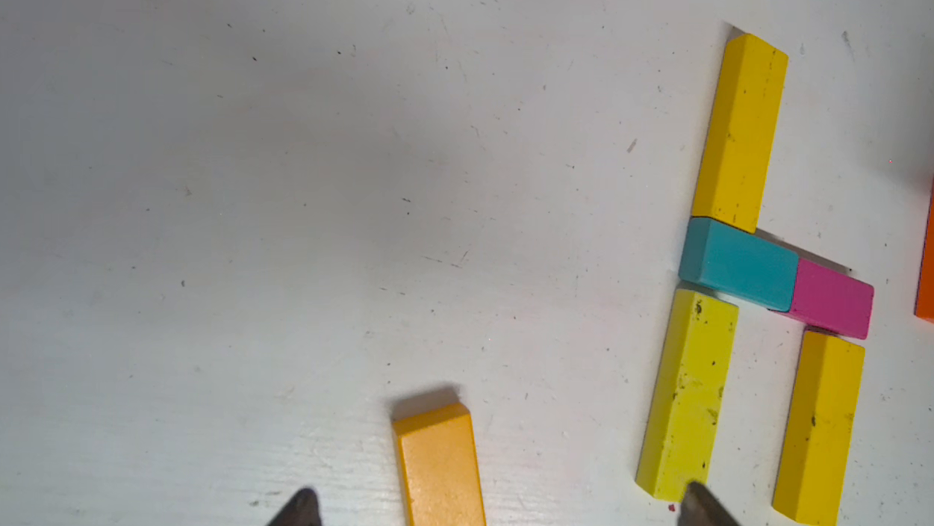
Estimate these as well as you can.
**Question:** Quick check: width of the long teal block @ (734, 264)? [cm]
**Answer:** I'd put it at 2.9 centimetres.

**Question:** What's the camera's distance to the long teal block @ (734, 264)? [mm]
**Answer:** It's 238 millimetres away.

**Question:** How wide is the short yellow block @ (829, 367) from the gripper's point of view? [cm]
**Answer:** The short yellow block @ (829, 367): about 3.3 centimetres.

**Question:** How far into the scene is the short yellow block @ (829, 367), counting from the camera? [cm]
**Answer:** It's about 25.9 centimetres away.

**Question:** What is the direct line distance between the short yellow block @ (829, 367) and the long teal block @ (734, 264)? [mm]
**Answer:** It's about 82 millimetres.

